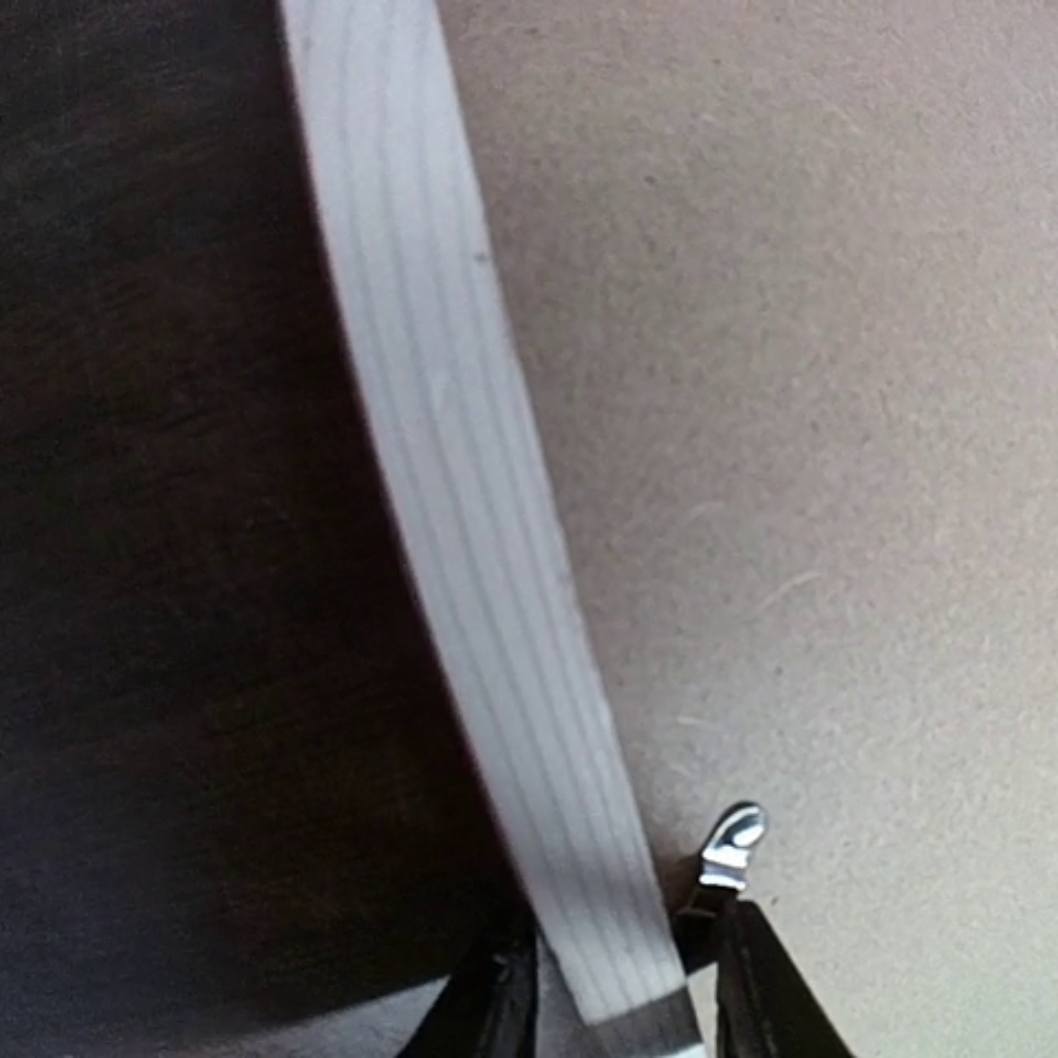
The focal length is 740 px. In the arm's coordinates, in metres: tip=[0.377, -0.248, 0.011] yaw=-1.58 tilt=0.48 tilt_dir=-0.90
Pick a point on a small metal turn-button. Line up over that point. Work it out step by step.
Small metal turn-button: at (735, 836)
Where the gripper would land: (625, 935)
Gap right in the image ≈ 0.014 m
Gap up in the image ≈ 0.015 m
Image right, in the arm's axes = (cos(yaw), sin(yaw)) = (cos(-1.58), sin(-1.58)) = (-0.009, -1.000)
Image up, in the arm's axes = (-sin(yaw), cos(yaw)) = (1.000, -0.009)
Move = gap right × image right + gap up × image up = 0.014 × (-0.009, -1.000) + 0.015 × (1.000, -0.009) = (0.015, -0.014) m
Goal = tip + move = (0.377, -0.248) + (0.015, -0.014) = (0.392, -0.262) m
Distance to move = √(0.015² + (-0.014)²) = 0.021 m
Lined up before moving (within 0.02 m)? 0.021 ≥ 0.02, so no
